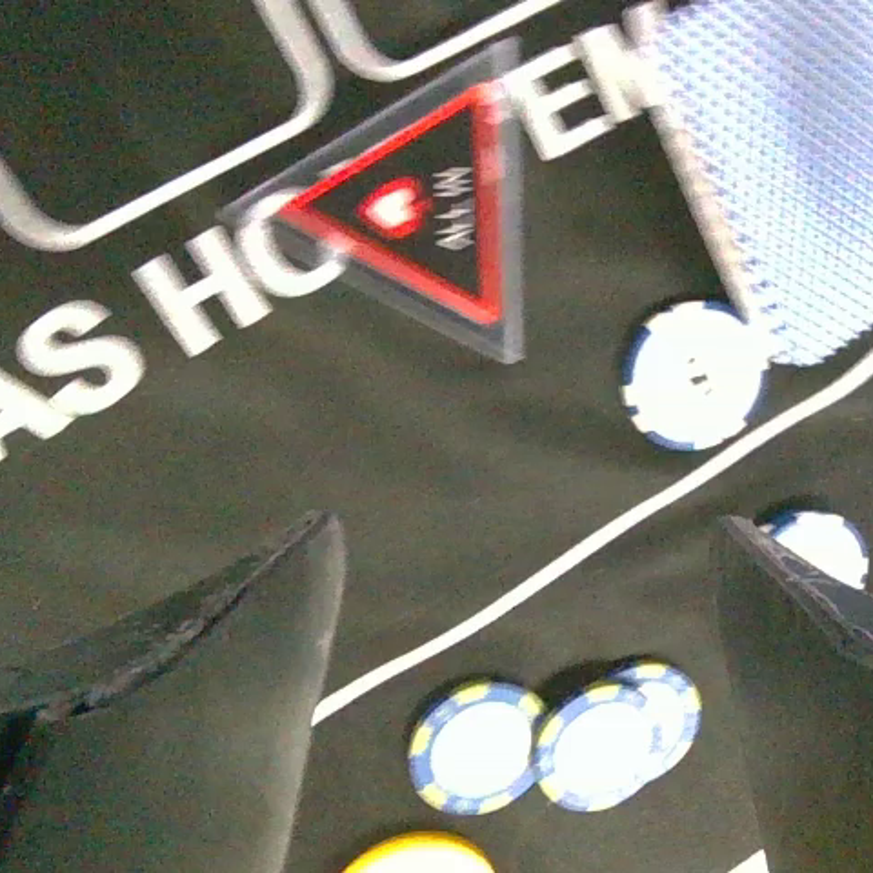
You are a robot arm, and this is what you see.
[request] So in this frame, is the blue-and-white chip at pixel (x=599, y=746) off to the right or the left of the gripper?
[reply] right
[request] Are the gripper's fingertips right or left of the blue-white chip at pixel (x=471, y=741) from this viewpoint?
[reply] right
